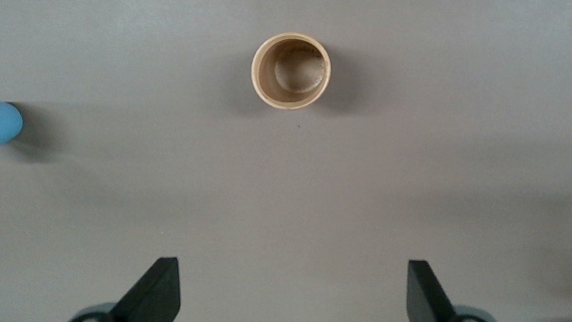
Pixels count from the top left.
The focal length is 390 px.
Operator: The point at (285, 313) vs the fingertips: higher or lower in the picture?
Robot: Lower
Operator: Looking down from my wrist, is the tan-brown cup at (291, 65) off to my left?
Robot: Yep
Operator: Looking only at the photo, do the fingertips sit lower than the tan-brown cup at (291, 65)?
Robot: Yep
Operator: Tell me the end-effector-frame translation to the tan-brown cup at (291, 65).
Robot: Left by 0.028 meters, up by 0.101 meters, forward by 0.364 meters
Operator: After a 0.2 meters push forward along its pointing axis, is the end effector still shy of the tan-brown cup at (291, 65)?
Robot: Yep
